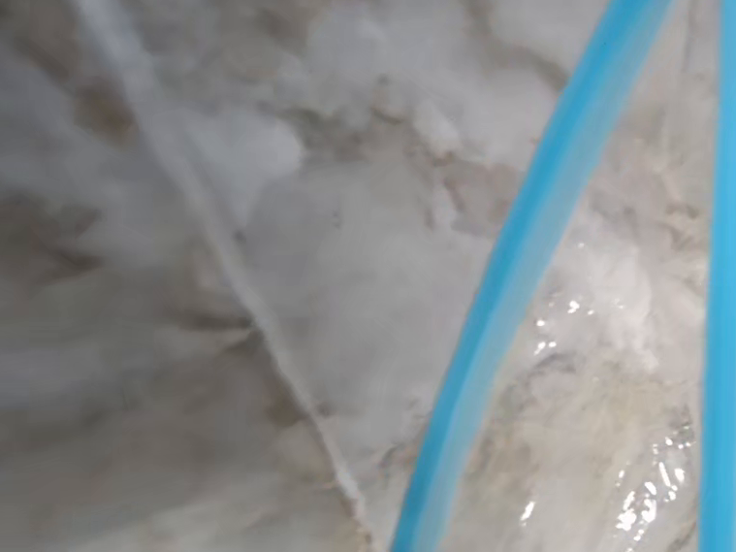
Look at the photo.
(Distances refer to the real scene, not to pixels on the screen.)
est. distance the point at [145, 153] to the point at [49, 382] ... 1.4 in
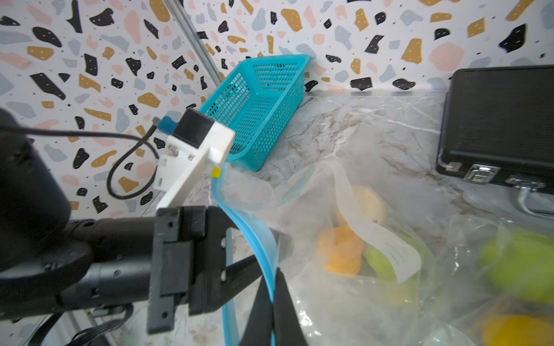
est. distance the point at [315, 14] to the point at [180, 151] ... 18.7 in
